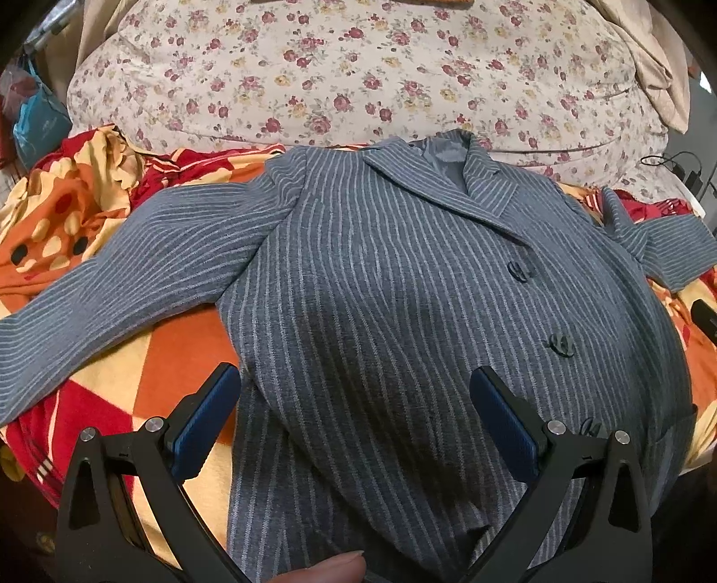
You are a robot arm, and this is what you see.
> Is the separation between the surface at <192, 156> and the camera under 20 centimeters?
Nope.
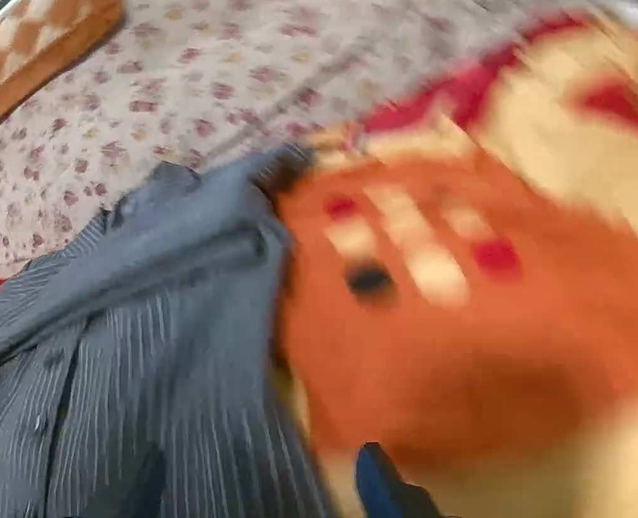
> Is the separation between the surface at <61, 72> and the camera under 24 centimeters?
Nope.
